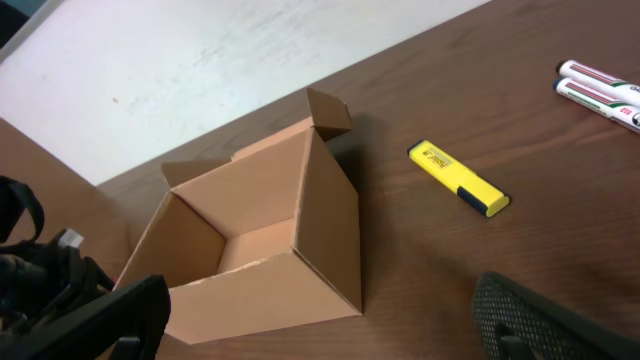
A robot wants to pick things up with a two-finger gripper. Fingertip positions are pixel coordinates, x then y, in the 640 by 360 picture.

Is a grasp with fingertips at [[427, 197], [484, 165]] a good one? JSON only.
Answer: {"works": true}

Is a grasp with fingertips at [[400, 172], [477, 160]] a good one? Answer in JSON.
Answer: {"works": true}

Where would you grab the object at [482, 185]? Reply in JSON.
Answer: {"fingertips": [[430, 191], [470, 163]]}

